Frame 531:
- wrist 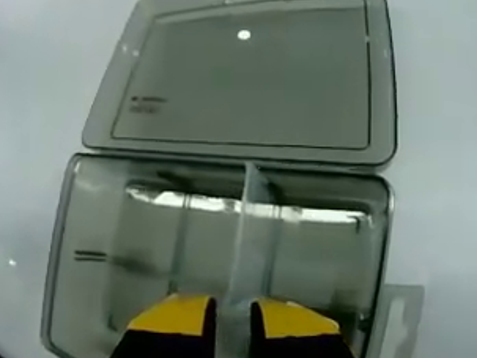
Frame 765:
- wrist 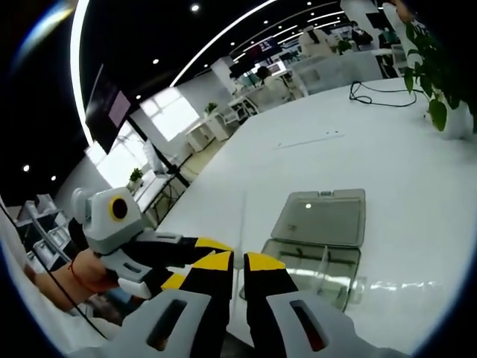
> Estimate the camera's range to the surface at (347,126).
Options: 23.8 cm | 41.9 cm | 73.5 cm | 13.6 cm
41.9 cm
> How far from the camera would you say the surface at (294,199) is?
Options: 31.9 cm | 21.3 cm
31.9 cm
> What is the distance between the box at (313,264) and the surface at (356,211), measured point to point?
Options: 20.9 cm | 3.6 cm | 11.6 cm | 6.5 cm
11.6 cm
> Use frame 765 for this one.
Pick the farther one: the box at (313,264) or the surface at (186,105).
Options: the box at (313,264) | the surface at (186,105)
the surface at (186,105)
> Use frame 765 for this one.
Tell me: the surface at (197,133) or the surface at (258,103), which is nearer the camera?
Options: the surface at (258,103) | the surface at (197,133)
the surface at (258,103)
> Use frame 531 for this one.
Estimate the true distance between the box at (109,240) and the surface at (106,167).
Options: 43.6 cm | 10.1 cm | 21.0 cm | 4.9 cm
4.9 cm
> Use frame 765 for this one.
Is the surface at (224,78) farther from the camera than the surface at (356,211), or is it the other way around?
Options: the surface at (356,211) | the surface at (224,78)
the surface at (224,78)
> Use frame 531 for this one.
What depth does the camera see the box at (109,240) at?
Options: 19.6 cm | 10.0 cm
19.6 cm
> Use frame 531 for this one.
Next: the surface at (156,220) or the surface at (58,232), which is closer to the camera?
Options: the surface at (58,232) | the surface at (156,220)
the surface at (58,232)
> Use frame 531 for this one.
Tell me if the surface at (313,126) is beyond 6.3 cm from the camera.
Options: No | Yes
Yes
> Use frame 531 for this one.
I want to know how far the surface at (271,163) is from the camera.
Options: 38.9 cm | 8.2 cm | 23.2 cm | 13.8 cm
13.8 cm
